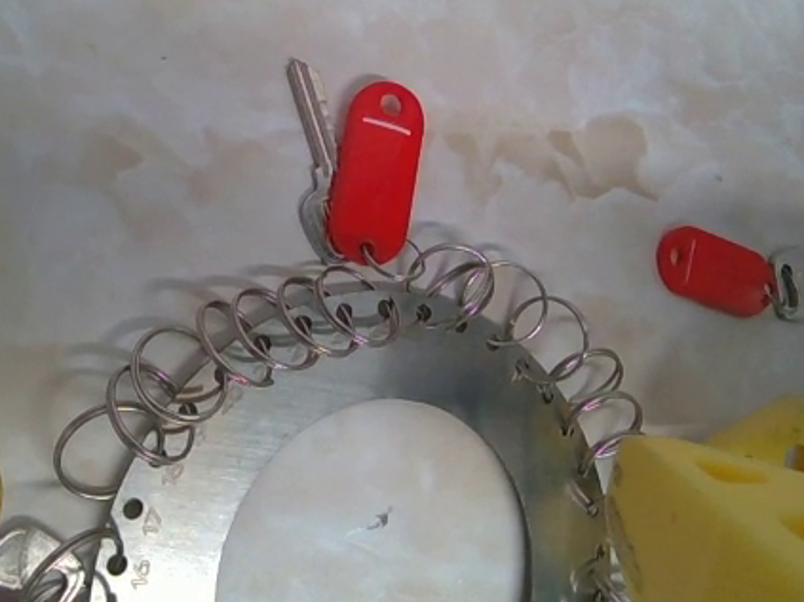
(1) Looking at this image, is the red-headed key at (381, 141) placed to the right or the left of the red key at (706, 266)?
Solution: Left
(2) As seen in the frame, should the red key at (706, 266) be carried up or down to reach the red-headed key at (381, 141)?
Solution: Up
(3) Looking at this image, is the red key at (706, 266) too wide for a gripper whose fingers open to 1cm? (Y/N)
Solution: Y
